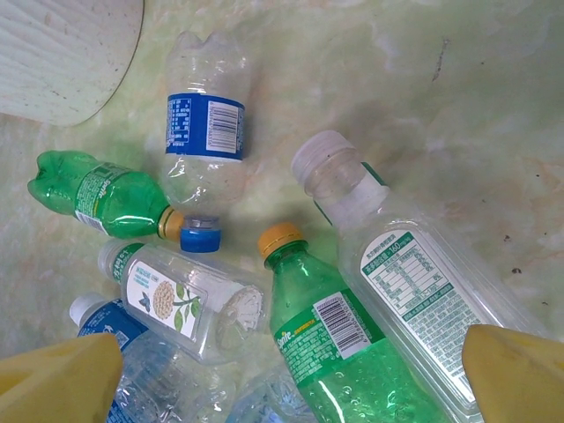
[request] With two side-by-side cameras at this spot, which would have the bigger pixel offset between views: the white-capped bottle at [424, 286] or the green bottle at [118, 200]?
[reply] the white-capped bottle
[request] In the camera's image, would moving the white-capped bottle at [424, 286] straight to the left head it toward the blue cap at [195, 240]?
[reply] yes
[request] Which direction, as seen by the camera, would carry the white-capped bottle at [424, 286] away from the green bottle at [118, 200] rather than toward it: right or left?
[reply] right
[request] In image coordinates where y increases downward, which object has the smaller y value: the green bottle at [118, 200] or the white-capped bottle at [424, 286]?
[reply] the green bottle
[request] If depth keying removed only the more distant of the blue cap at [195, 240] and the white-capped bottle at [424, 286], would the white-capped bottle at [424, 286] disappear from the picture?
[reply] no
